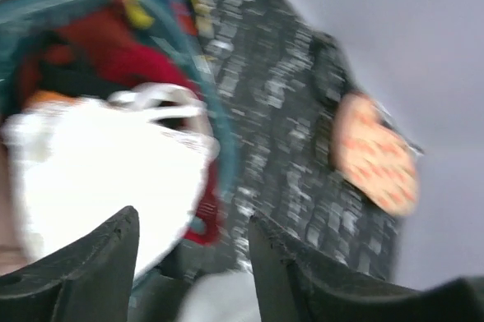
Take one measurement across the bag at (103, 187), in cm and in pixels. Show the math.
Real size ≈ 14.7 cm
Opposite edges: (14, 204), (205, 169)
Size in pixels = √((205 - 14)² + (204 - 169)²) = 194 px
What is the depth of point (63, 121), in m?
0.23
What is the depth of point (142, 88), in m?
0.28
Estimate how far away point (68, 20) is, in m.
0.32
